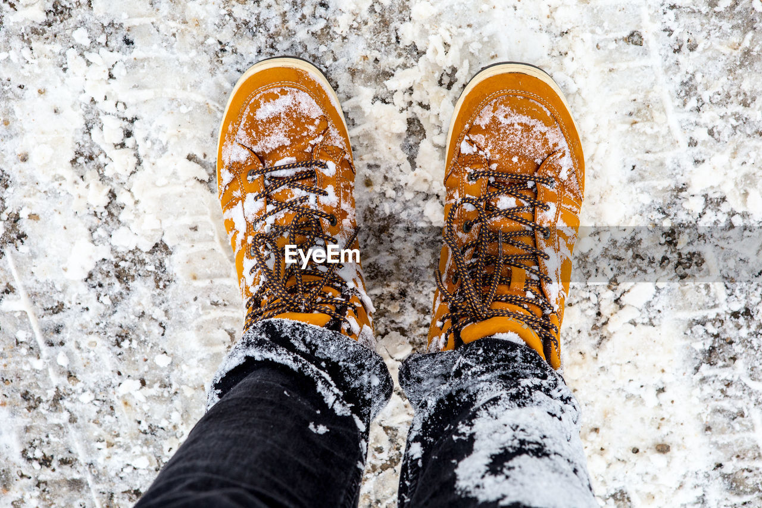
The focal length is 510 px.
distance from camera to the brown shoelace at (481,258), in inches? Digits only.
16.7
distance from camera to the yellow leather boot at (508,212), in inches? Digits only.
17.3
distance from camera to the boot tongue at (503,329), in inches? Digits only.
14.5
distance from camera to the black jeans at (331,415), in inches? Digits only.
13.1
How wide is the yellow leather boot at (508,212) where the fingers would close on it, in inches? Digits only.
4.6
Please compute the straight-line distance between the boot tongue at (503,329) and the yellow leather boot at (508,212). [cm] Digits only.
11.7
